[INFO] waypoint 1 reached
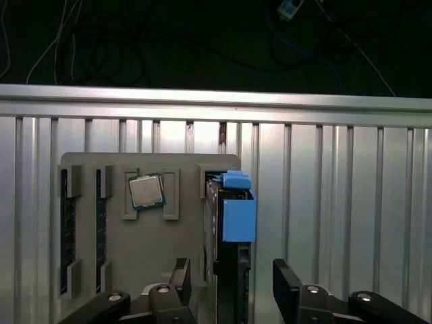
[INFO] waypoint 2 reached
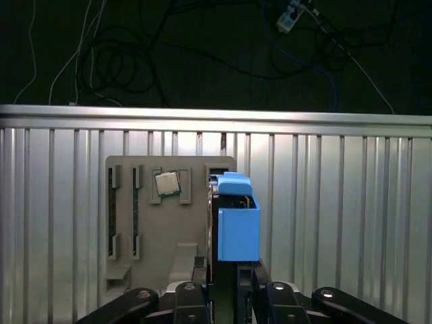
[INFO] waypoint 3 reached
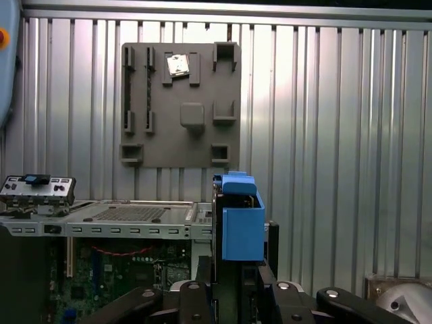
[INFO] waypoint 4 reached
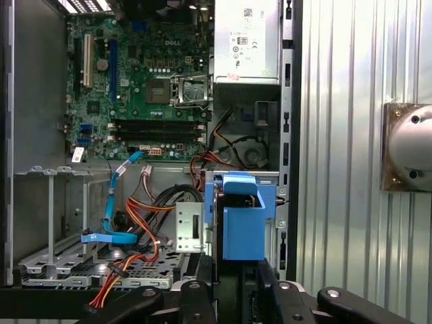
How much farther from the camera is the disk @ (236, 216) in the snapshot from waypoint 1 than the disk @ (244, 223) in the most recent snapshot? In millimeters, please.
38 millimetres
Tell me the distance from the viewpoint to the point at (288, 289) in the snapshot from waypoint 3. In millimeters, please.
Around 109 millimetres
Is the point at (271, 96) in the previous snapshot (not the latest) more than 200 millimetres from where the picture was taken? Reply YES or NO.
YES
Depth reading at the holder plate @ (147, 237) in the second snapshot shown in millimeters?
Around 430 millimetres
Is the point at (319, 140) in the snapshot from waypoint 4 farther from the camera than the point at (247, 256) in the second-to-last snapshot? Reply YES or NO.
YES
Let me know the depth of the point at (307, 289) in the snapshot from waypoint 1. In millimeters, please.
Around 104 millimetres
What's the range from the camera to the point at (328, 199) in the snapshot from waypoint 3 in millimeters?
Around 482 millimetres
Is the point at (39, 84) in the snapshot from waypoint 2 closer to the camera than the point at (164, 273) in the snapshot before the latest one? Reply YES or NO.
NO
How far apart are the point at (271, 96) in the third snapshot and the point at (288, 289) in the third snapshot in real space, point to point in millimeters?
Around 414 millimetres
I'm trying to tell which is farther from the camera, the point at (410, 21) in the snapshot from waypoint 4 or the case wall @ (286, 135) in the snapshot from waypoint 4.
The point at (410, 21) in the snapshot from waypoint 4
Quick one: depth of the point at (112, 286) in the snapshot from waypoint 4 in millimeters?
Around 301 millimetres
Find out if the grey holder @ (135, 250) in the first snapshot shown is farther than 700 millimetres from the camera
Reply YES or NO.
NO
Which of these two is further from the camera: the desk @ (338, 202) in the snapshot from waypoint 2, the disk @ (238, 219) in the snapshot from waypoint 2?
The desk
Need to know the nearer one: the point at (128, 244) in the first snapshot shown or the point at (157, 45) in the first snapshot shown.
The point at (128, 244) in the first snapshot shown
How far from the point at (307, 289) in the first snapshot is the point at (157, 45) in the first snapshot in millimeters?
Around 1209 millimetres
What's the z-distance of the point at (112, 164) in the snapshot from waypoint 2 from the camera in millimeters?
Around 404 millimetres
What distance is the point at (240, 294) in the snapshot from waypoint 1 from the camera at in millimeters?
Around 170 millimetres
